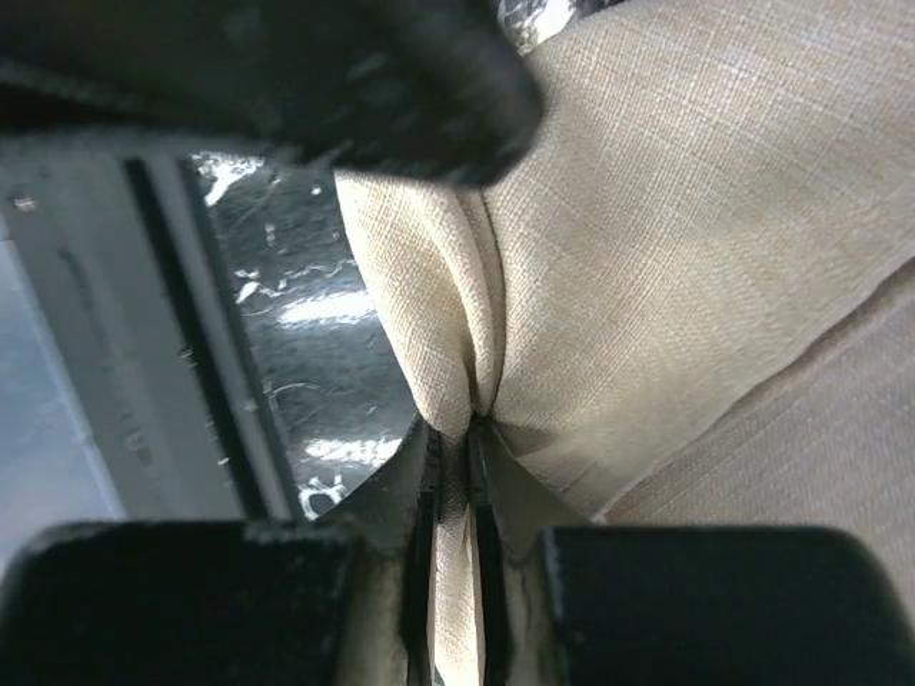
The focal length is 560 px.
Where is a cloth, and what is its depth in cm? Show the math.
Location: (709, 200)
Opposite edges: (556, 35), (775, 374)
Span in pixels = sqrt((775 - 556)**2 + (374 - 35)**2) = 404 px
Real span ~ 7.8 cm
Distance from the camera = focal length * real span / span in pixels = 560 * 7.8 / 404 = 10.8 cm
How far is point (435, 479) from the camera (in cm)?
10.2
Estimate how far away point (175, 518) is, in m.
0.28
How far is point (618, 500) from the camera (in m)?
0.13
